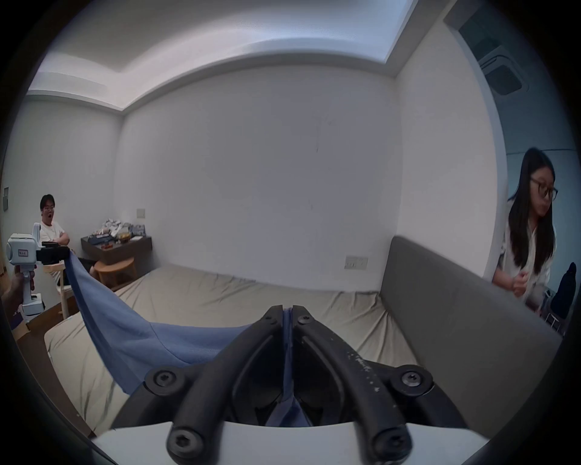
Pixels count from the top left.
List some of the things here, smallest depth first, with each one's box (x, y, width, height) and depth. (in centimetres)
1. bed with beige sheet: [44, 265, 372, 170]; 98.0 cm
2. white wall socket: [344, 256, 24, 14]; 124.8 cm

